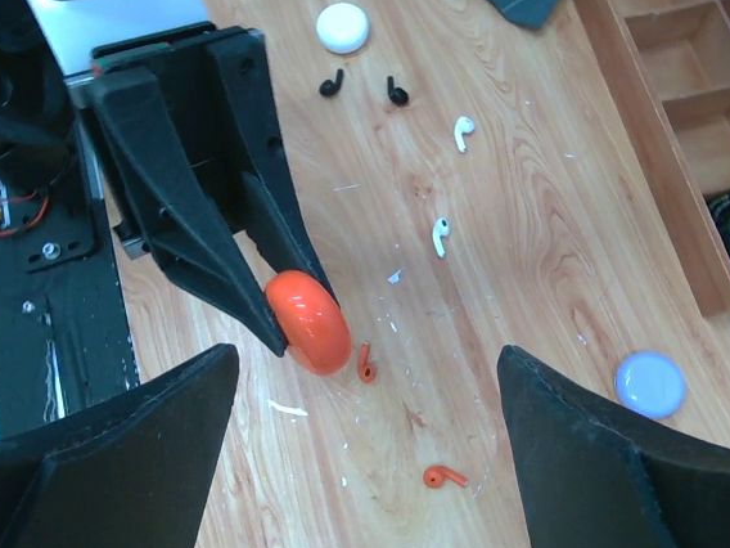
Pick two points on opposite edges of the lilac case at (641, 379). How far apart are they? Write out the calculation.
True size: about 5.1 cm
Endpoints: (619, 368), (684, 400)
Size in the image = sqrt((684 - 619)^2 + (400 - 368)^2) = 72 px
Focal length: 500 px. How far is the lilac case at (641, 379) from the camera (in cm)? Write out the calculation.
Depth = focal length * true size / size in the image = 500 * 5.1 / 72 = 35.4 cm
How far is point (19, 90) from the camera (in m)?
0.260
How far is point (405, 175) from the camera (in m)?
0.445
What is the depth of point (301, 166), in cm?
45.2
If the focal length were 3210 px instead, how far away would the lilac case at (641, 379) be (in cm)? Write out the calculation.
Depth = focal length * true size / size in the image = 3210 * 5.1 / 72 = 227.4 cm
